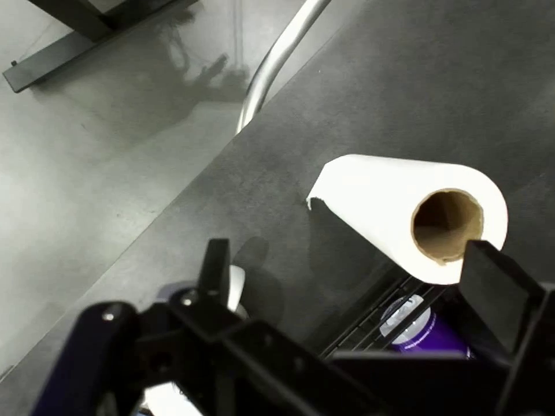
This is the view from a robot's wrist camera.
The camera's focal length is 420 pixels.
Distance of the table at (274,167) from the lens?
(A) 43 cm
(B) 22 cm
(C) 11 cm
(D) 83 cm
(A)
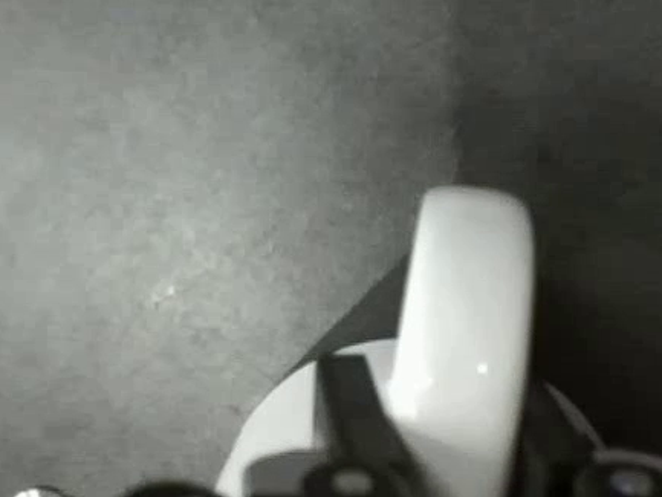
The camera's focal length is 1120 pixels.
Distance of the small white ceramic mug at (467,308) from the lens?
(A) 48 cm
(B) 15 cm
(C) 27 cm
(B)
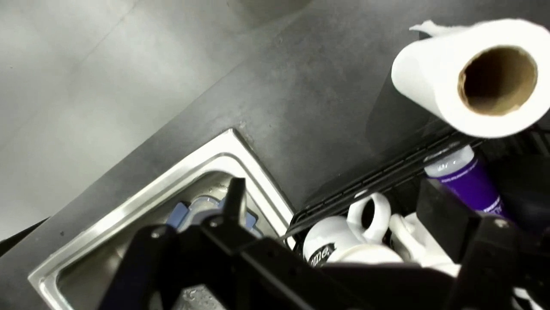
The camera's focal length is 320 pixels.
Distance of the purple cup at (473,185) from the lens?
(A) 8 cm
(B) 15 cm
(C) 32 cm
(C)
